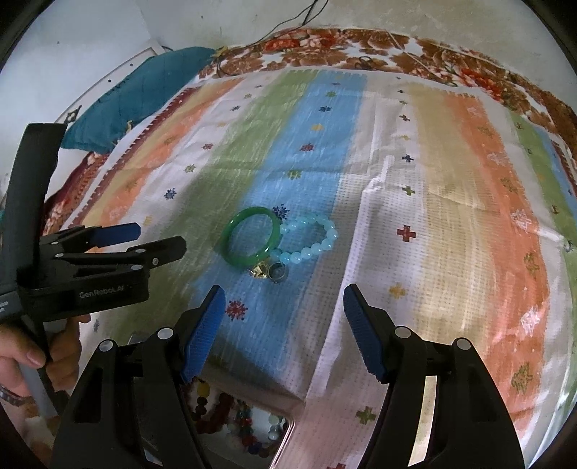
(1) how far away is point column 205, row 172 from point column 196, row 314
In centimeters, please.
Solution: Roughly 28.2 centimeters.
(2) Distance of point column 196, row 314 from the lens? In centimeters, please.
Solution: Maybe 8.8 centimeters.
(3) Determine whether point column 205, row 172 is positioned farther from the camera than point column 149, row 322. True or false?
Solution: true
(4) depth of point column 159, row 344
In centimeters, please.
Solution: Close to 6.5 centimeters.
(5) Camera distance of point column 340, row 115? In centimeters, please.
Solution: 32.6 centimeters.
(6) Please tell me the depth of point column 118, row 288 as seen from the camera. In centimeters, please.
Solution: Depth: 8.9 centimeters.
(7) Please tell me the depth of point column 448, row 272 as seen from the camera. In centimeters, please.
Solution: 17.1 centimeters.
